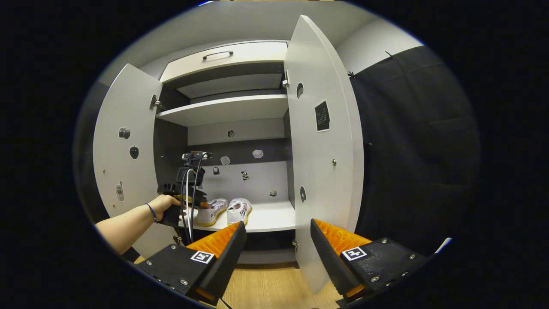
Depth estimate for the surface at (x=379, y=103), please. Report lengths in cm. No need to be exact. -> That's 67 centimeters.
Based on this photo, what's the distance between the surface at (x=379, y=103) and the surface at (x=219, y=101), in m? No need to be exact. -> Around 0.98 meters.
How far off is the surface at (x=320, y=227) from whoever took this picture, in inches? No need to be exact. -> Around 5 inches.
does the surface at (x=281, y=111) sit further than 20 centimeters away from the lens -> yes
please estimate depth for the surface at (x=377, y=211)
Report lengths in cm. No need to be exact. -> The surface at (x=377, y=211) sits about 70 centimeters away.
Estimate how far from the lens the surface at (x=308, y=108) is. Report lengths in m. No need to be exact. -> 0.22 meters, roughly.
